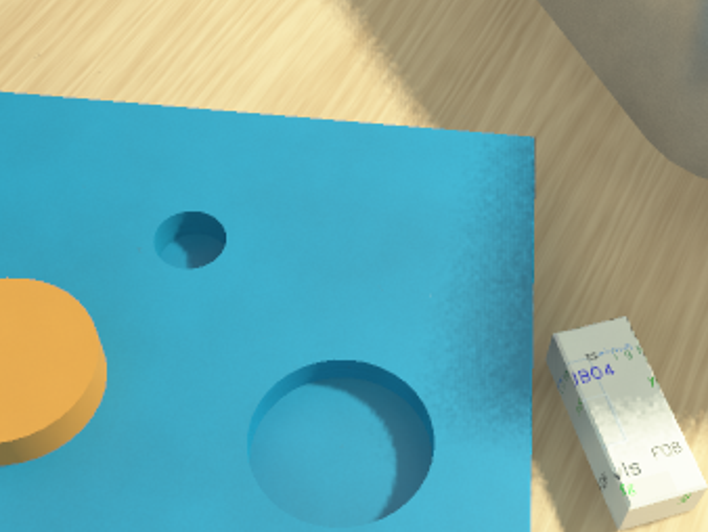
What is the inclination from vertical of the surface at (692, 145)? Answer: 0 deg
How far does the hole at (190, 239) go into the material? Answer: 10 millimetres
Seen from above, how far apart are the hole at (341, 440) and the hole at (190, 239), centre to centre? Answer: 70 millimetres
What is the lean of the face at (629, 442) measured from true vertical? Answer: 90 deg
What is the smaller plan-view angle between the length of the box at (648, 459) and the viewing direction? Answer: 16 deg
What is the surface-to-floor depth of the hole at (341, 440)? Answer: 9 millimetres
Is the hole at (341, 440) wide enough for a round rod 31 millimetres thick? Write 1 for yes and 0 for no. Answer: 1
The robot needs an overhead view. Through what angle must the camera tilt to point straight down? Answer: 35 deg
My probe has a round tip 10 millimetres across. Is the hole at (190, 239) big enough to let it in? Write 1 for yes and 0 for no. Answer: 1
